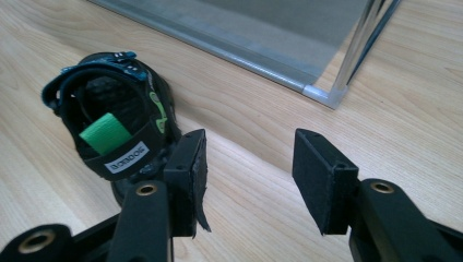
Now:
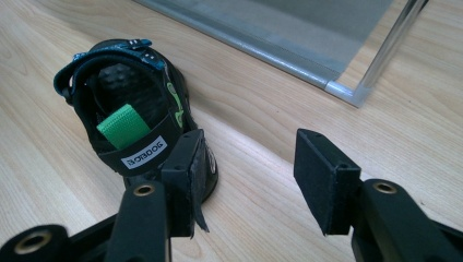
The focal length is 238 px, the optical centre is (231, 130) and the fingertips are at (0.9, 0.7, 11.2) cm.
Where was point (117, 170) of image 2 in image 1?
[102, 176]
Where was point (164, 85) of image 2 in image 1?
[146, 94]
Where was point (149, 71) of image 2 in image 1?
[132, 82]
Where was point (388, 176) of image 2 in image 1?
[362, 172]
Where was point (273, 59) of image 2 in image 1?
[254, 66]
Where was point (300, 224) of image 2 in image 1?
[281, 221]
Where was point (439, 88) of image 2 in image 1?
[408, 89]
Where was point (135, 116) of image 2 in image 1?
[116, 123]
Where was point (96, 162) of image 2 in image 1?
[85, 170]
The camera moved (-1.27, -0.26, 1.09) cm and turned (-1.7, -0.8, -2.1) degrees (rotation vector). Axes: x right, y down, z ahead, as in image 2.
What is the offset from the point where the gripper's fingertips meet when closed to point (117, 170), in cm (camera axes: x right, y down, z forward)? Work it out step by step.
In image 1: (102, 176)
Lens distortion: small
With the camera's turn undone = (102, 176) rotated by (1.7, 0.8, 2.1) degrees = (105, 164)
Shift in x = 105 - 117 = -12 px
Pixels from centre = 105 - 231 = -126 px
Depth = (focal length × move right - pixels from centre × move ahead) / shift = (238 × (-1.27) - (-126) × 1.09) / (-12) = (-302.26 - (-137.34)) / (-12) = -164.92 / (-12) = 13.7 cm
Right of the camera = (x - centre x) × depth / focal length = (117 - 231) × 13.7 / 238 = -6.6 cm
Down from the camera = (y - centre y) × depth / focal length = (170 - 130) × 13.7 / 238 = 2.3 cm
Offset = (right, down, depth) - fingertips = (-6.6, 2.3, 13.7) - (0.9, 0.7, 11.2) = (-7.5, 1.6, 2.5) cm
Between the fingers? no
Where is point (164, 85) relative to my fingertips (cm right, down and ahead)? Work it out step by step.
In image 1: (146, 94)
Lens distortion: small
With the camera's turn undone = (146, 94) rotated by (1.7, 0.8, 2.1) degrees = (151, 84)
Shift in x = 151 - 164 = -13 px
Pixels from centre = 151 - 231 = -80 px
Depth = (focal length × move right - pixels from centre × move ahead) / shift = (238 × (-1.27) - (-80) × 1.09) / (-13) = (-302.26 - (-87.2)) / (-13) = -215.06 / (-13) = 16.5 cm
Right of the camera = (x - centre x) × depth / focal length = (164 - 231) × 16.5 / 238 = -4.6 cm
Down from the camera = (y - centre y) × depth / focal length = (85 - 130) × 16.5 / 238 = -3.1 cm
Offset = (right, down, depth) - fingertips = (-4.6, -3.1, 16.5) - (0.9, 0.7, 11.2) = (-5.5, -3.8, 5.3) cm
Between the fingers? no
